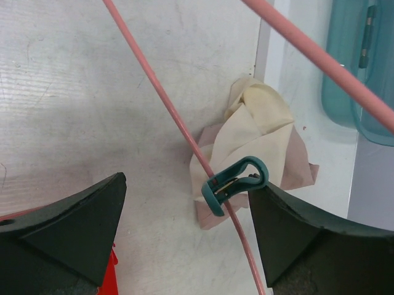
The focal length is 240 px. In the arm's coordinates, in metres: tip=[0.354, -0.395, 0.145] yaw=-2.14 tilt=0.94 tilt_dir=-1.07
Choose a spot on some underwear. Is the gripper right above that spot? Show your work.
Underwear: at (266, 125)
Where the gripper would land: (128, 156)
Error right in the picture ≈ 0.156 m
Error up in the picture ≈ 0.032 m
Picture right, in the arm's axes = (cos(yaw), sin(yaw)) = (cos(-2.14), sin(-2.14)) = (-0.539, -0.842)
Picture up, in the arm's axes = (-sin(yaw), cos(yaw)) = (0.842, -0.539)
Move = error right × picture right + error up × picture up = 0.156 × (-0.539, -0.842) + 0.032 × (0.842, -0.539) = (-0.057, -0.149) m
New position = tip + move = (0.354, -0.395) + (-0.057, -0.149) = (0.297, -0.544) m
Distance to move = √((-0.057)² + (-0.149)²) = 0.160 m
Lined up (within 0.02 m)? 0.160 ≥ 0.02, so no
